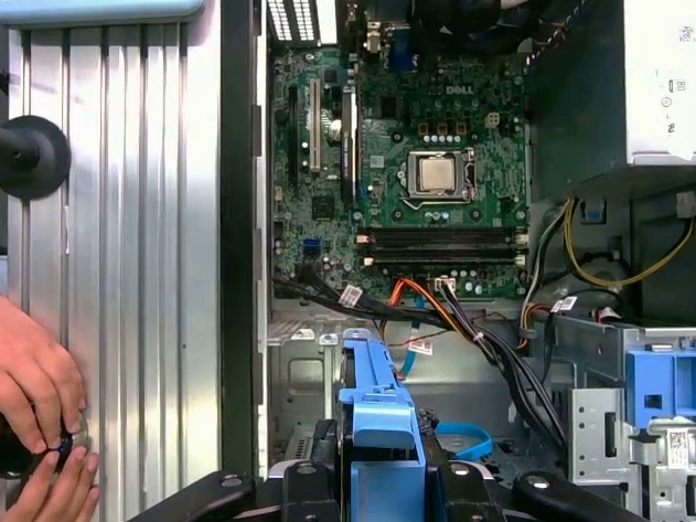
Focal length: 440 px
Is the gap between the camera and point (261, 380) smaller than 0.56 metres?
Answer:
Yep
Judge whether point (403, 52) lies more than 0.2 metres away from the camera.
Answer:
Yep
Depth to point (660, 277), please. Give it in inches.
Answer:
15 inches
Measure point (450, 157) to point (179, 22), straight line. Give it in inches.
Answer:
12 inches
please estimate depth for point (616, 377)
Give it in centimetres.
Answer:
28 centimetres
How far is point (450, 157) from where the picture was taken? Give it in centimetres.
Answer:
42 centimetres
